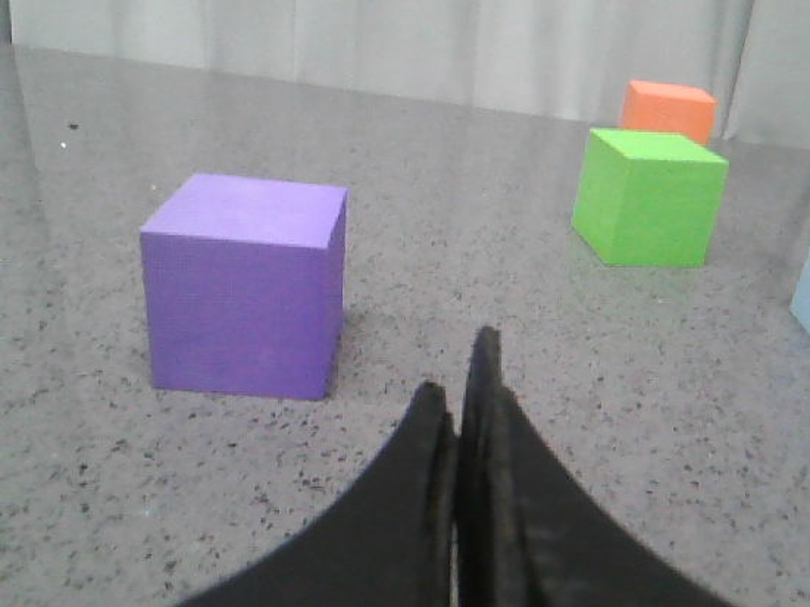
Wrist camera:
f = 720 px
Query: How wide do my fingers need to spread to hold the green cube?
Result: about 80 mm
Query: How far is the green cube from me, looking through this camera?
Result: about 389 mm
